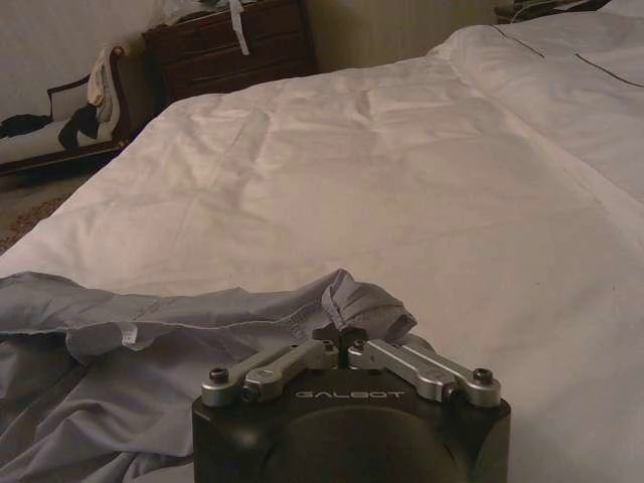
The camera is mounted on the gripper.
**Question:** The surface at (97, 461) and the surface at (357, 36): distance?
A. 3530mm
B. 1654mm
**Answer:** A. 3530mm

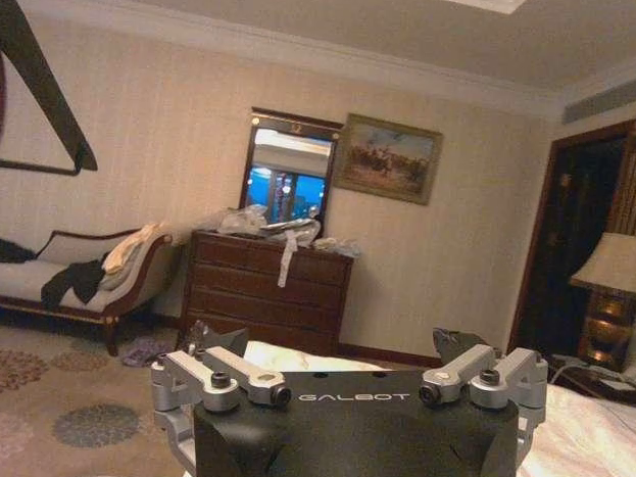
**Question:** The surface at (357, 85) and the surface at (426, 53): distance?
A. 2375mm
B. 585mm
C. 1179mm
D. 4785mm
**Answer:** B. 585mm

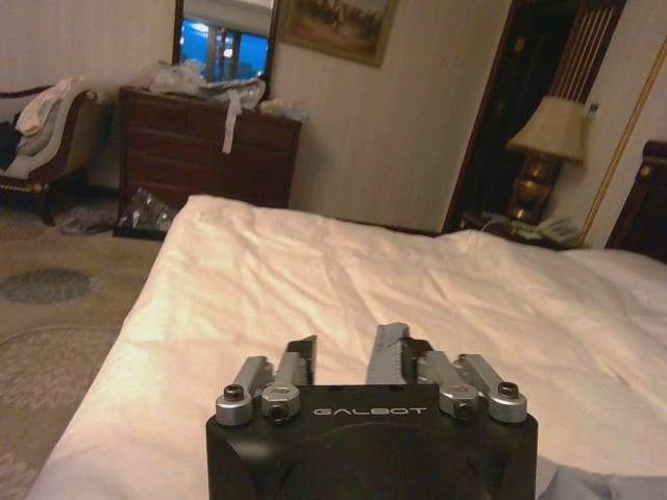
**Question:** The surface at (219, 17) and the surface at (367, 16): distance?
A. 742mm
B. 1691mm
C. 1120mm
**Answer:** C. 1120mm

